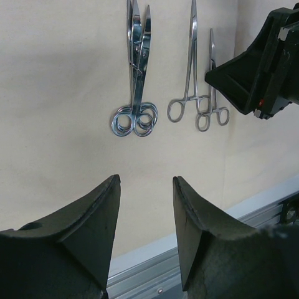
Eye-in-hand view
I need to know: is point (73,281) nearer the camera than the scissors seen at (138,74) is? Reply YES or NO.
YES.
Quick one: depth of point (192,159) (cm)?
34.6 centimeters.
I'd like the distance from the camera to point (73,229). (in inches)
2.8 inches.
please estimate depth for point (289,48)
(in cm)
19.6 centimeters.
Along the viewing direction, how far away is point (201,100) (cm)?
31.8 centimeters.
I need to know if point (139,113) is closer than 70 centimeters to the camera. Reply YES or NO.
YES.
